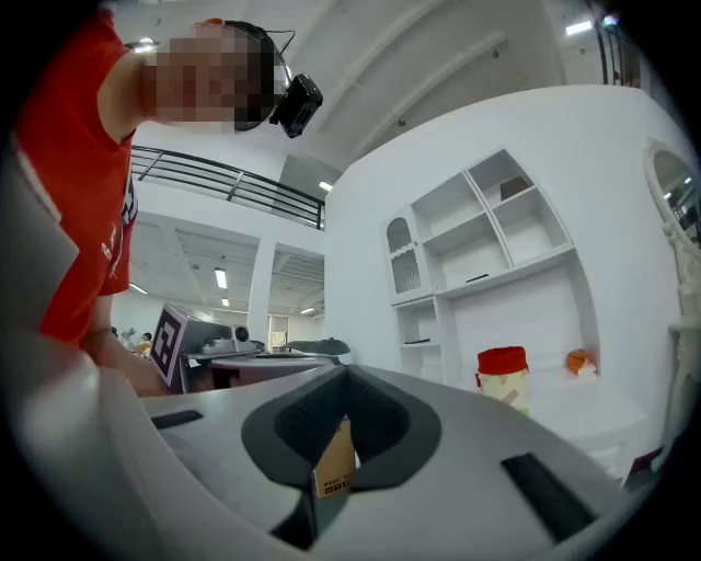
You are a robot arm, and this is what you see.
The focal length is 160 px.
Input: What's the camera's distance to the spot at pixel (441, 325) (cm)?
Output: 73.9 centimeters.
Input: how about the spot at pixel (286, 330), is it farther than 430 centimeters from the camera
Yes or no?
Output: Yes.
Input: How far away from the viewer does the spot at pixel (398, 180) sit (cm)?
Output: 142.1 centimeters.
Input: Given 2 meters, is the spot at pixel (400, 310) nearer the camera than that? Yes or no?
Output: Yes.
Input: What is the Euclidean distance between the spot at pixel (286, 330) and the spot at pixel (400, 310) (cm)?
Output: 646.4 centimeters.
